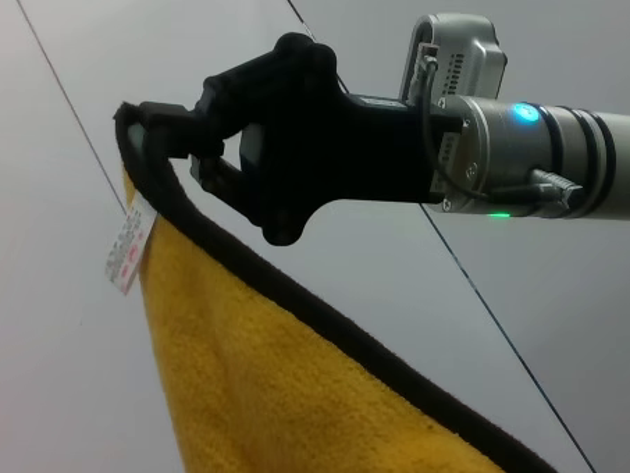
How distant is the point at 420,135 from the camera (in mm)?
408

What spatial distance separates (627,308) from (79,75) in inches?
21.09

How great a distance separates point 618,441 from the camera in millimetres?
798

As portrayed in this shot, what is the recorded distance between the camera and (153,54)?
79.7cm

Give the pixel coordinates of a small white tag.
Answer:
[130, 248]

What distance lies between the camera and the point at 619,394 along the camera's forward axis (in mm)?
797

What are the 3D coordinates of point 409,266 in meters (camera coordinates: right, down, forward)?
(0.092, 0.029, 0.825)

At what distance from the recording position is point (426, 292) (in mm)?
818

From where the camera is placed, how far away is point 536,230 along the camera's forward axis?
2.754 ft

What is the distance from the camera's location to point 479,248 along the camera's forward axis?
0.871 meters

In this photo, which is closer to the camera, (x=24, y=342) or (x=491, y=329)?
(x=24, y=342)

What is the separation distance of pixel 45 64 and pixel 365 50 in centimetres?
36.5

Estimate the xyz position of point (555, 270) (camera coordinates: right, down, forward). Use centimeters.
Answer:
(23.7, 3.4, 83.2)

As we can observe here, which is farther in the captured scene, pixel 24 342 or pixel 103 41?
pixel 103 41

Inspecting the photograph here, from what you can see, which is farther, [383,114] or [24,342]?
[24,342]

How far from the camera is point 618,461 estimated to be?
0.798m

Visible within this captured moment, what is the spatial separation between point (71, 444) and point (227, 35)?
0.506 m

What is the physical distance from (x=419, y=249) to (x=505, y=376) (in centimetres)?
14.8
